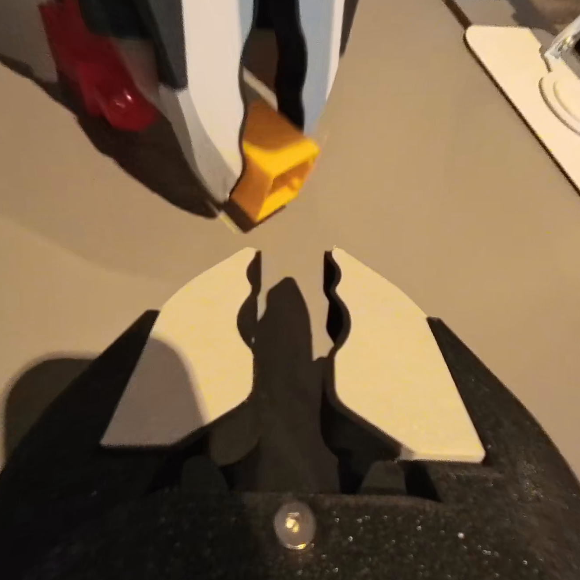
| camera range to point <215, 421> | 3 in |
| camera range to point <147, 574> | 2 in |
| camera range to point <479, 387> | 3 in |
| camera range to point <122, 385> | 3 in |
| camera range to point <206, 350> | 3 in |
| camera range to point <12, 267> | 6 in |
